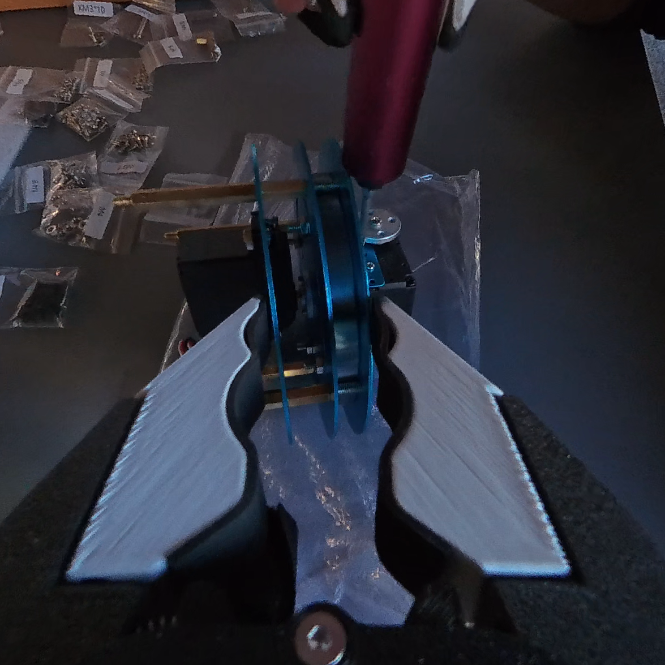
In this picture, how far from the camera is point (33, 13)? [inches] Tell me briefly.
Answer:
In camera coordinates, point (33, 13) has a depth of 14.9 inches.
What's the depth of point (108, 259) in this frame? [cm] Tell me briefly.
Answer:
Seen from the camera, point (108, 259) lies at a depth of 26.9 centimeters.
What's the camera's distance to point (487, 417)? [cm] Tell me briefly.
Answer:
In camera coordinates, point (487, 417) has a depth of 8.8 centimeters.
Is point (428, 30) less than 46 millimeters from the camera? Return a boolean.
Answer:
false
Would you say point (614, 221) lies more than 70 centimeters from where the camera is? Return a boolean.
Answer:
false
